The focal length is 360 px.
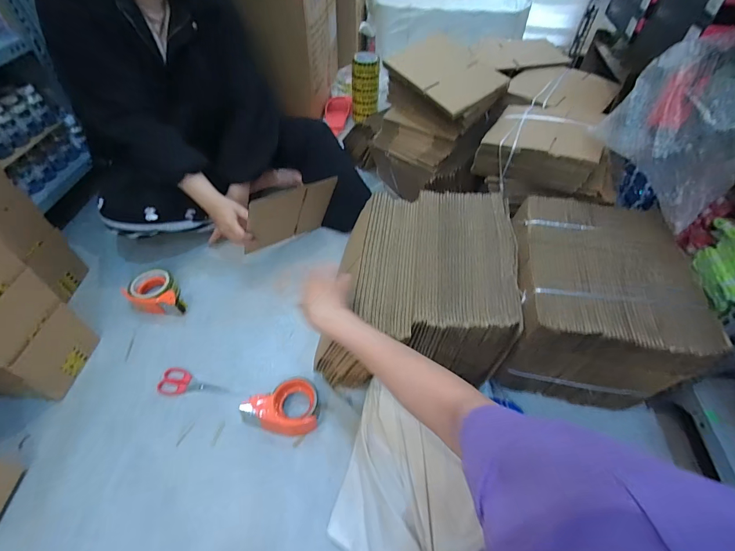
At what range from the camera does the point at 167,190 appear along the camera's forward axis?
2.933 ft

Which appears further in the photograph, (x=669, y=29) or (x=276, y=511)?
(x=669, y=29)

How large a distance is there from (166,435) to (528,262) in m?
0.773

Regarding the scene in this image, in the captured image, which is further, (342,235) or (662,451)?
(342,235)

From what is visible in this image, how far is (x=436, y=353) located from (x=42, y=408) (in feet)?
2.641

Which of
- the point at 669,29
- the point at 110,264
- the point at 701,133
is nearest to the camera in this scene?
the point at 701,133

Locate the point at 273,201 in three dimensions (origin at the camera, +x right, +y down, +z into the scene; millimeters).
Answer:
(-224, -177, 851)

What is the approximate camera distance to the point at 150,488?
0.637 m

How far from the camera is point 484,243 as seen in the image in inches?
27.35

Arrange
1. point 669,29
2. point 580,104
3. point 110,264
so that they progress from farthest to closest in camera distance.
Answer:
point 110,264
point 580,104
point 669,29

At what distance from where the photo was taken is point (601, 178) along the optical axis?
809 millimetres

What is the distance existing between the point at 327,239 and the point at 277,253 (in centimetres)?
14.6

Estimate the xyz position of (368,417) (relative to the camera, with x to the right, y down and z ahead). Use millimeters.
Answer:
(2, 246, 616)

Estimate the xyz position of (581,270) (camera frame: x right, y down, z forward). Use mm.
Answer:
(396, -9, 659)

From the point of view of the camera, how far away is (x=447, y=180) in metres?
0.980

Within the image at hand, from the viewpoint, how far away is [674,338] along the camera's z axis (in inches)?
21.97

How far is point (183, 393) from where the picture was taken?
75.2 cm

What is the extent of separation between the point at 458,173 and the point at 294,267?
53.7 centimetres

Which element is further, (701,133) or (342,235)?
(342,235)

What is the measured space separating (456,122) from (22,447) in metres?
1.118

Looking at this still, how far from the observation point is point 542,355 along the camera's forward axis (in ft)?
2.121

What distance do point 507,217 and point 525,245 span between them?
3.09 inches

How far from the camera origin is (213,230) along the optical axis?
3.244 feet
